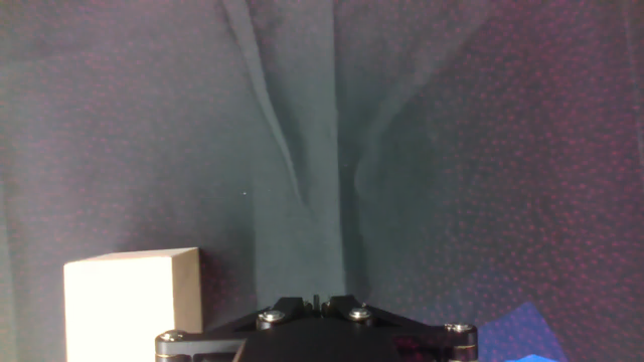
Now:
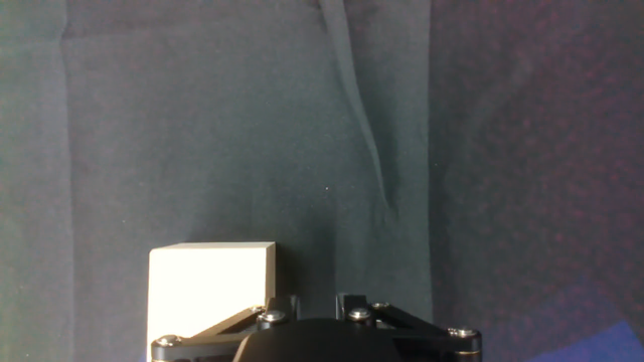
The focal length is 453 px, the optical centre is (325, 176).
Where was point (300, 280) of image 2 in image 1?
[222, 281]
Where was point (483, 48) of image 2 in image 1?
[386, 51]
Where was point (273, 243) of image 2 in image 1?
[194, 249]
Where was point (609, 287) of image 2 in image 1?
[513, 270]
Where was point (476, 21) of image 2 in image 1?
[378, 25]
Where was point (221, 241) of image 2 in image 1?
[147, 249]
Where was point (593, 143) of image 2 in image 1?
[493, 135]
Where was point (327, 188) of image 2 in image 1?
[244, 193]
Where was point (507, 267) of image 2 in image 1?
[416, 258]
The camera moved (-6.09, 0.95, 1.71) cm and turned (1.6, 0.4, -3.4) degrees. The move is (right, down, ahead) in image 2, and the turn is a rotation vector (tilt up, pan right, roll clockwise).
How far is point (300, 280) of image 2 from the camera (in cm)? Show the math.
In image 1: (222, 281)
Lens distortion: small
Without the rotation = (222, 281) rotated by (-1.6, -0.4, 3.4) degrees = (211, 288)
Shift in x = 211 - 300 = -89 px
Pixels from centre = 211 - 325 = -114 px
Depth = (focal length * move right - pixels from centre * move ahead) / shift = (453 * (-6.09) - (-114) * 1.71) / (-89) = (-2758.77 - (-194.94)) / (-89) = -2563.83 / (-89) = 28.8 cm
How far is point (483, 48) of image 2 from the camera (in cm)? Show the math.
In image 1: (386, 51)
Lens distortion: small
Without the rotation = (386, 51) rotated by (-1.6, -0.4, 3.4) degrees = (389, 68)
Shift in x = 389 - 483 = -94 px
Pixels from centre = 389 - 325 = 64 px
Depth = (focal length * move right - pixels from centre * move ahead) / shift = (453 * (-6.09) - 64 * 1.71) / (-94) = (-2758.77 - 109.44) / (-94) = -2868.21 / (-94) = 30.5 cm
